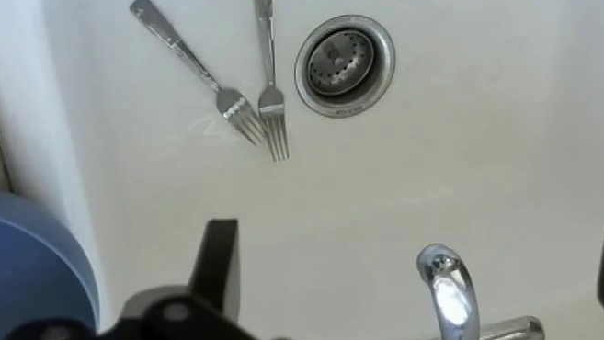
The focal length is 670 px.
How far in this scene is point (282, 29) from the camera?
0.669m

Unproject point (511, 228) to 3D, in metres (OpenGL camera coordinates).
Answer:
(0.248, -0.069, -0.802)

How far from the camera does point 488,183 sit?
2.705 feet

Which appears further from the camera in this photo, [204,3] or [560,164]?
[560,164]

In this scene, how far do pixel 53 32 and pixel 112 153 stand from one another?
22.8cm

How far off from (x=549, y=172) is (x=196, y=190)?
1.394 ft

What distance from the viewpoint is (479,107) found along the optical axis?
0.779 metres

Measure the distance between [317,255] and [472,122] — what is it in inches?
9.35

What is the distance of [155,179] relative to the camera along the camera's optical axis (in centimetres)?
68.9

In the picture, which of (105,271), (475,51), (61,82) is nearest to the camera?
(61,82)

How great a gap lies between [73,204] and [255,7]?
0.281 metres

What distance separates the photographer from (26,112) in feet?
1.408

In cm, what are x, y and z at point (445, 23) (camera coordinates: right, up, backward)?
(15.3, 15.7, -72.1)

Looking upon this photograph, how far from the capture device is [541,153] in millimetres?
819

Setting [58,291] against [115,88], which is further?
[115,88]

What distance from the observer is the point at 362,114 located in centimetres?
73.8

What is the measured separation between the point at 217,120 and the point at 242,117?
0.026m

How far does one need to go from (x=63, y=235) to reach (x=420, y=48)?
1.451 feet

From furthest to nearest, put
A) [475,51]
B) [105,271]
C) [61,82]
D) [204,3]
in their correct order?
[475,51] > [204,3] > [105,271] > [61,82]

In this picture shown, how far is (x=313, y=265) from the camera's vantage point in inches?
30.73

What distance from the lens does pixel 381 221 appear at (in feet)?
2.613

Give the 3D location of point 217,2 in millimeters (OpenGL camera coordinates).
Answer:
(-80, 158, -634)

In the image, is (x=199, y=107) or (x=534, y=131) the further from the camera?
(x=534, y=131)
